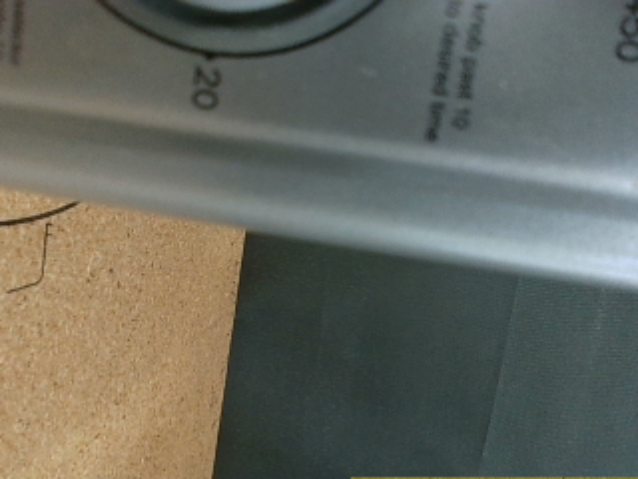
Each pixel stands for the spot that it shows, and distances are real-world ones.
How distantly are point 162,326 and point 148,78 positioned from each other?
0.959 feet

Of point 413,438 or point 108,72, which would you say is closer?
point 108,72

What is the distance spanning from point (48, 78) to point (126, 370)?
10.42 inches

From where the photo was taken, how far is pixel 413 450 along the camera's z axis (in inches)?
17.22

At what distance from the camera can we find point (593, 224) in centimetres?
6.1

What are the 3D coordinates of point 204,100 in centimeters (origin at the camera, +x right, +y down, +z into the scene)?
(-1.3, -1.4, 6.3)

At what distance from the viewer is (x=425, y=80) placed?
0.060 m

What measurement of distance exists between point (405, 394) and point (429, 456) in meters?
0.047

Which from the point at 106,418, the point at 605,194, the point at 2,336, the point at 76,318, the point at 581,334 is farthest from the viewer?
the point at 581,334

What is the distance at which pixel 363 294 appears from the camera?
0.437m

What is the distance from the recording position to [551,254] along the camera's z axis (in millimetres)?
62

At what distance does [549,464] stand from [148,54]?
1.389 ft

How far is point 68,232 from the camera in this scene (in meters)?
0.238

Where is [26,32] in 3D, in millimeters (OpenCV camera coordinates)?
(-32, -21, 64)

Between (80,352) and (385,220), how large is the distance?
234mm

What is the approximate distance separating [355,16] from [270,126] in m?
0.014

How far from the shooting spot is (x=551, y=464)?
41.2 centimetres

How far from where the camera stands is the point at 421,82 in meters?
0.061

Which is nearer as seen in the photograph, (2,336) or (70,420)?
(2,336)

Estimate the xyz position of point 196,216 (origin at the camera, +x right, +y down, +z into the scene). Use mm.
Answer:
(-15, -2, 67)

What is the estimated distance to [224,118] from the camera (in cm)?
6.3

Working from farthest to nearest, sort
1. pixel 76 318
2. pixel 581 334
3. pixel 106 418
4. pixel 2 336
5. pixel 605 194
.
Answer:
pixel 581 334 → pixel 106 418 → pixel 76 318 → pixel 2 336 → pixel 605 194

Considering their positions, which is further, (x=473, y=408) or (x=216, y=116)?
(x=473, y=408)
